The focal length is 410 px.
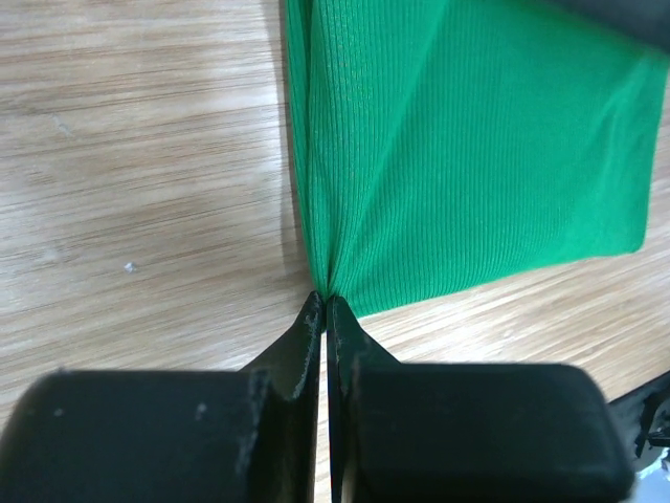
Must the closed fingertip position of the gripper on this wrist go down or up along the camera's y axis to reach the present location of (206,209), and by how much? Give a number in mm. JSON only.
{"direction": "up", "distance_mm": 32}

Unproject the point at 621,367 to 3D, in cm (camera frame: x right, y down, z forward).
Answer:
(20.3, 8.1, 28.9)

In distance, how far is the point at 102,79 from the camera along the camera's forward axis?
10.5cm

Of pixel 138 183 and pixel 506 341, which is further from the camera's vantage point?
pixel 506 341

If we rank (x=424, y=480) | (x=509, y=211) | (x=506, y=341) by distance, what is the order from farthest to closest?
(x=506, y=341)
(x=509, y=211)
(x=424, y=480)

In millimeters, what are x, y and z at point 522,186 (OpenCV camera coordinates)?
(82, -30, 178)

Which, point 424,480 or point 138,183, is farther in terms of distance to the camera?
point 138,183

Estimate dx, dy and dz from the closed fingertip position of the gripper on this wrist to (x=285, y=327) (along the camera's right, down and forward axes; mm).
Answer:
(-16, 10, 8)

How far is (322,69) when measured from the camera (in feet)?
0.417

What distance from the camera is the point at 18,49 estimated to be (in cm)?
9.6

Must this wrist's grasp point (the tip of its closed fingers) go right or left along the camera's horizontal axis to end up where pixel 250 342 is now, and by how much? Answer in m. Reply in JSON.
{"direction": "left", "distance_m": 0.029}

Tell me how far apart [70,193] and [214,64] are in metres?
0.053

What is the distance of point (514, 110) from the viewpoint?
165 mm

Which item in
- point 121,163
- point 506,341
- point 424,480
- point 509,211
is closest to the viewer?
point 424,480

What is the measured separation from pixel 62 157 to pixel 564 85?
18.4cm

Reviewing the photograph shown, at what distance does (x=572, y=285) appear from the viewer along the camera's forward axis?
22.6cm

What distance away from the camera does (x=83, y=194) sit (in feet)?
0.371

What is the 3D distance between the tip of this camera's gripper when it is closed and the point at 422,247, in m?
0.047

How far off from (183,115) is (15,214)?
0.169 ft

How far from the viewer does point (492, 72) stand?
0.155 meters

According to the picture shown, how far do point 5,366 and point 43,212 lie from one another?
0.050 m

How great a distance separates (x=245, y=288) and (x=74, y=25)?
0.287 ft

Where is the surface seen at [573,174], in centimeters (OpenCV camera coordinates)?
(10.9, -3.7, 18.8)

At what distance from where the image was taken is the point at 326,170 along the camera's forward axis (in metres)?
0.138

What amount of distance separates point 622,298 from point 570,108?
0.142 metres

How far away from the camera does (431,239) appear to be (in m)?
0.167
